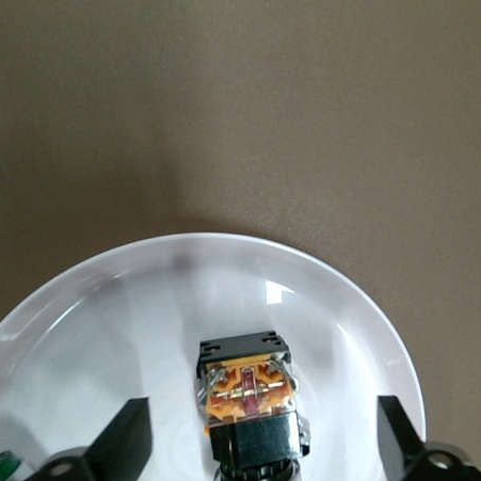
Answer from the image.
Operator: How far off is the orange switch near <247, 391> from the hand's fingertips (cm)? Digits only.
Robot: 2.1
